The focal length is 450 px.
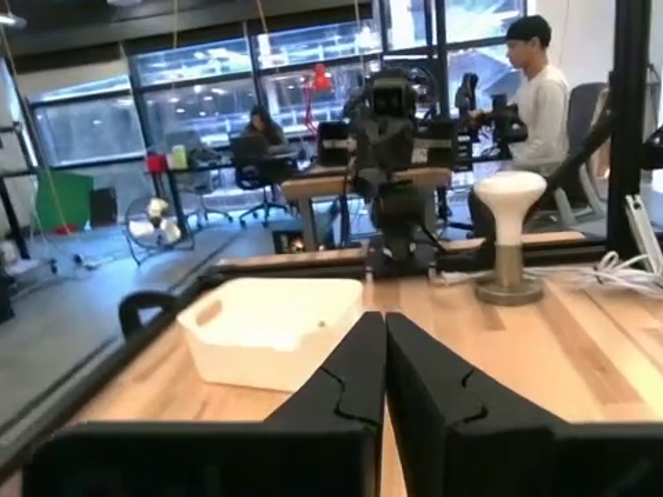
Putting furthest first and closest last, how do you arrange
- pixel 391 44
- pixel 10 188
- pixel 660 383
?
pixel 10 188
pixel 391 44
pixel 660 383

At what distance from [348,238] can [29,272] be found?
3.10m

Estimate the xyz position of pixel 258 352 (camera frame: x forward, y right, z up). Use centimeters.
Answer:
(48.1, -7.7, -11.2)

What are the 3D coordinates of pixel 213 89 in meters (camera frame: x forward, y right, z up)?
(4.751, -1.241, 1.679)

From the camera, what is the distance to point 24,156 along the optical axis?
14.655 ft

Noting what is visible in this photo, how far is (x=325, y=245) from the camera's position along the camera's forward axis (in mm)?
2648

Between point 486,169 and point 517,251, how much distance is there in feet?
5.02

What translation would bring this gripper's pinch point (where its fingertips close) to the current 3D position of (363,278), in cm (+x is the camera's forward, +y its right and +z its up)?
(68.3, 4.4, -3.3)

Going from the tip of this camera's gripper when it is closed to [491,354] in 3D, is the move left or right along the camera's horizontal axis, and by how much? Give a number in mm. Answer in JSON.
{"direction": "right", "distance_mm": 170}

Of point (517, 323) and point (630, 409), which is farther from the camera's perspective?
point (517, 323)

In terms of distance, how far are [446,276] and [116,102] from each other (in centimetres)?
520.3

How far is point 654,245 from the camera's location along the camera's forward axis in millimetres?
637

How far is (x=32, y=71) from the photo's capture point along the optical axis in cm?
498.4

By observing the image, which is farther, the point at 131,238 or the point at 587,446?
the point at 131,238

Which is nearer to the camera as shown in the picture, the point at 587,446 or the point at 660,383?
the point at 587,446

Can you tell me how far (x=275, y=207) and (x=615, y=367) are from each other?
4.54 meters

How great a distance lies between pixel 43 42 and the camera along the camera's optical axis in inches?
191.59

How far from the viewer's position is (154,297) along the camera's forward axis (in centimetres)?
72.7

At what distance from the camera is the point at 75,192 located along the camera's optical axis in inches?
197.07

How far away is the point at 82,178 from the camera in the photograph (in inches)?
198.80

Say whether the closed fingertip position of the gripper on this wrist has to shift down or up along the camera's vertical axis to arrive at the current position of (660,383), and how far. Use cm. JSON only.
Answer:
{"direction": "down", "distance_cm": 10.9}

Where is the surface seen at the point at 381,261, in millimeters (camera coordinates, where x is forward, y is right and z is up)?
(789, 89, -23)

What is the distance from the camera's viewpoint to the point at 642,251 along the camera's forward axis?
2.133 feet

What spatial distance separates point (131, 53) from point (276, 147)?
208.7 cm

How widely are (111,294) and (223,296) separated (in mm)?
3397

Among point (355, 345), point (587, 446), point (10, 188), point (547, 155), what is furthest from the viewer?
point (10, 188)

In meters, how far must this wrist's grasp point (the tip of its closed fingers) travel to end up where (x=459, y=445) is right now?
0.05
